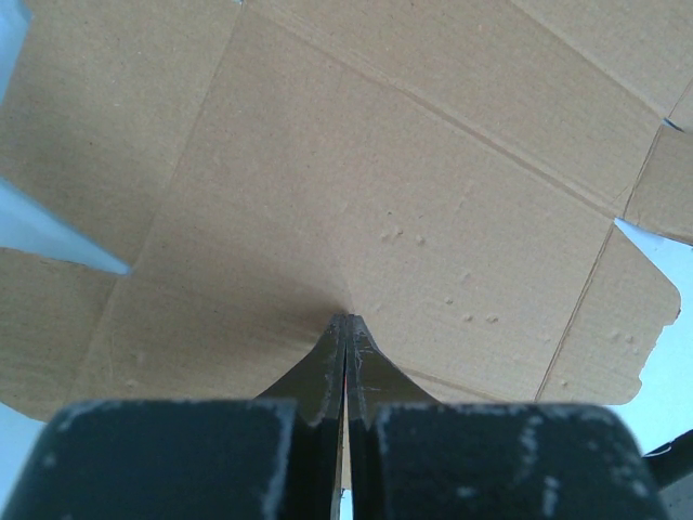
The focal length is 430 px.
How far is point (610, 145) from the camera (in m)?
0.173
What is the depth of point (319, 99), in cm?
13.6
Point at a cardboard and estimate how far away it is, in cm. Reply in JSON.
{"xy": [419, 167], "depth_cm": 15.0}
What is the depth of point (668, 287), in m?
0.197
